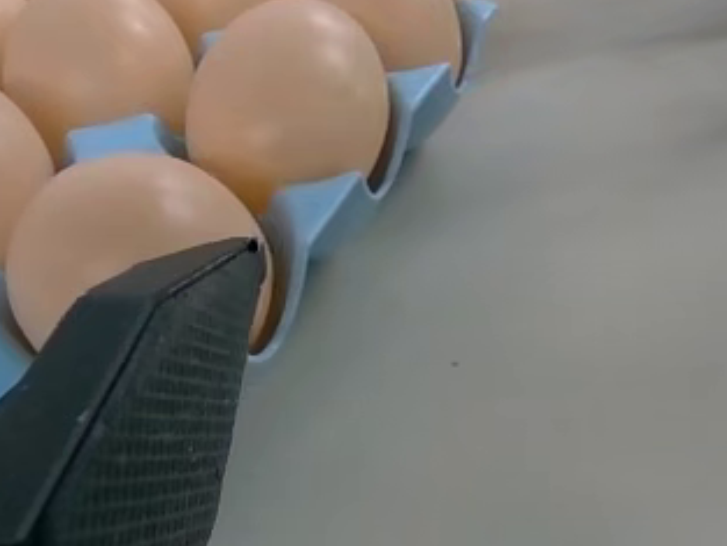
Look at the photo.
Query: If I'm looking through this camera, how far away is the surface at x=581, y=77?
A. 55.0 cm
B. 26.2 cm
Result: B
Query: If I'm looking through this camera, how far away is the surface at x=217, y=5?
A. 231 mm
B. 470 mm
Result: A
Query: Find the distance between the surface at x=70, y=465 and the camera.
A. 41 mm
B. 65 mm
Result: B
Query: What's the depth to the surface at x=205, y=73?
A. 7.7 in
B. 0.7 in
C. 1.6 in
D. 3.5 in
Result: A
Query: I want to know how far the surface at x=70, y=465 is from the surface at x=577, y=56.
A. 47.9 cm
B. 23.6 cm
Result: B
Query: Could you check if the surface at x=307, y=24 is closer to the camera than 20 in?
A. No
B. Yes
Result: B
